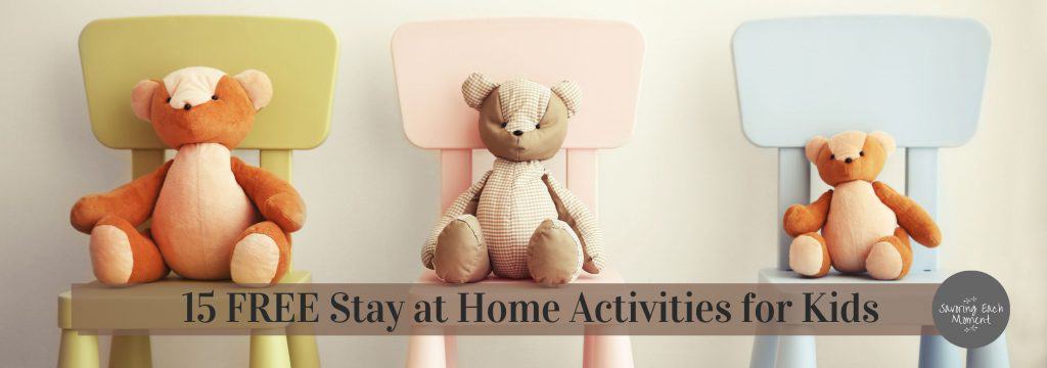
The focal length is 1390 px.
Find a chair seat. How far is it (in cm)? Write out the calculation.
Position in the image: (155, 292)
Edge pixels: (58, 306), (310, 272)
Apparent size = √((310 − 58)² + (306 − 272)²) = 254 px
Actual size ≈ 33.7 cm
Depth = focal length × actual size ÷ apparent size = 1390 × 33.7 ÷ 254 = 184.4 cm
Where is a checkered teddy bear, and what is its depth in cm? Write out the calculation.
Position in the image: (516, 194)
Edge pixels: (510, 276), (527, 80)
Apparent size = √((527 − 510)² + (276 − 80)²) = 197 px
Actual size ≈ 27.5 cm
Depth = focal length × actual size ÷ apparent size = 1390 × 27.5 ÷ 197 = 194.0 cm
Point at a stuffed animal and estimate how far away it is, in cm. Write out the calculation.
Position in the image: (196, 190)
Edge pixels: (158, 278), (244, 72)
Apparent size = √((244 − 158)² + (278 − 72)²) = 223 px
Actual size ≈ 31.3 cm
Depth = focal length × actual size ÷ apparent size = 1390 × 31.3 ÷ 223 = 195.1 cm
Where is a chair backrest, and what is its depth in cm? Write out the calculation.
Position in the image: (218, 49)
Edge pixels: (84, 73), (333, 83)
Apparent size = √((333 − 84)² + (83 − 73)²) = 249 px
Actual size ≈ 37.6 cm
Depth = focal length × actual size ÷ apparent size = 1390 × 37.6 ÷ 249 = 209.9 cm
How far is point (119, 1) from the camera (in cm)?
224.6
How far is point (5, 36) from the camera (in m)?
2.262
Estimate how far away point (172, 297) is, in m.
1.821
